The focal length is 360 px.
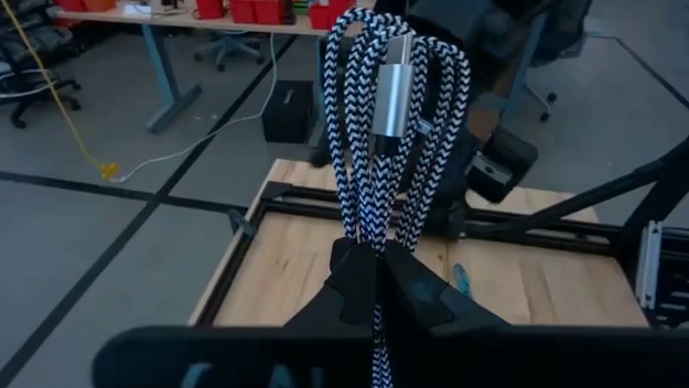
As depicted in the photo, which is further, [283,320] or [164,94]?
[164,94]

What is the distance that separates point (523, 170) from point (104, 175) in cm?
250.6

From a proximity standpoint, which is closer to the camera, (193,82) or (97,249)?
(97,249)

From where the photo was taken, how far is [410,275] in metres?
0.079

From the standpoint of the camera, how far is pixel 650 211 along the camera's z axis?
2.035ft

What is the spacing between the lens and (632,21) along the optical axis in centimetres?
423.0

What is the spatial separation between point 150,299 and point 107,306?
173mm

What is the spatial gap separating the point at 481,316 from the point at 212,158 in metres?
2.429

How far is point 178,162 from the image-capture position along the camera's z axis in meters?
2.280

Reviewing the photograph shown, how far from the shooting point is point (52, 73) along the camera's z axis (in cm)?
312.6

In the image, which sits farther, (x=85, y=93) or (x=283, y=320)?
(x=85, y=93)

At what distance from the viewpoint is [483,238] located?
73.2cm

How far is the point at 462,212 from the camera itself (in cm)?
71.0

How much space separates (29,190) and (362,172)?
268.2 cm

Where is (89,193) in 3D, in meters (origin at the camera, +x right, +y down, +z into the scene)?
(-1.472, -0.003, 2.054)

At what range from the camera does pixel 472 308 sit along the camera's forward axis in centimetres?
6.5

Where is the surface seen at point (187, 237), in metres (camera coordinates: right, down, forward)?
(-0.793, 0.221, 1.806)
